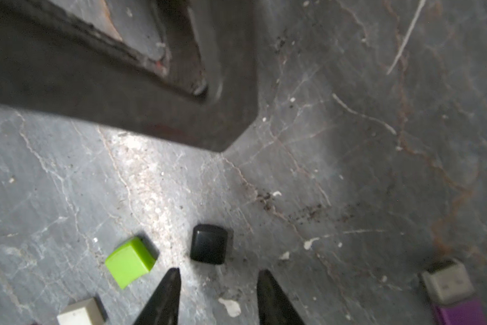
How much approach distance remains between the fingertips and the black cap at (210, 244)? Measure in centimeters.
About 1.1 centimeters
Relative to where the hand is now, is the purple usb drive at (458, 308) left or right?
Right
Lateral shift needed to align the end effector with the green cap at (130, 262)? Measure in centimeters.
Left by 4.5 centimeters
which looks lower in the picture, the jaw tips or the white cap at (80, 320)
The white cap at (80, 320)
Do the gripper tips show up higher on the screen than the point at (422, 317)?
Yes
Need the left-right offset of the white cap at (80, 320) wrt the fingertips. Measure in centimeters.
Left by 7.5 centimeters
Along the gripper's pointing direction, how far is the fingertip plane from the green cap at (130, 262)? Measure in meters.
About 0.008 meters
